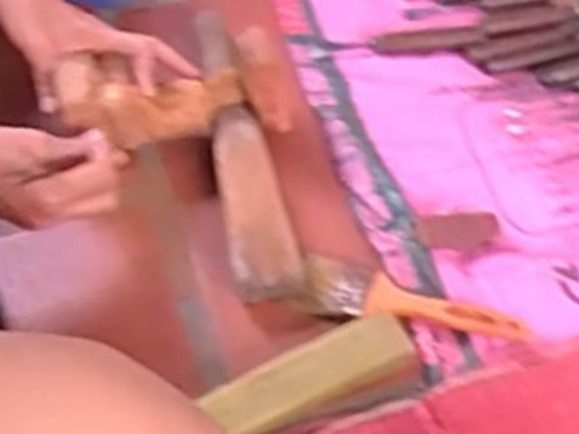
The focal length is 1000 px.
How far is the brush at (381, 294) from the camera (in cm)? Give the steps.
Opposite edges: (304, 273), (530, 340)
Real size across the view: about 17.4 cm
Apparent size = sqrt((530 - 304)^2 + (340 - 273)^2) = 236 px
Distance = focal length * real size / apparent size = 1000 * 17.4 / 236 = 73.7 cm
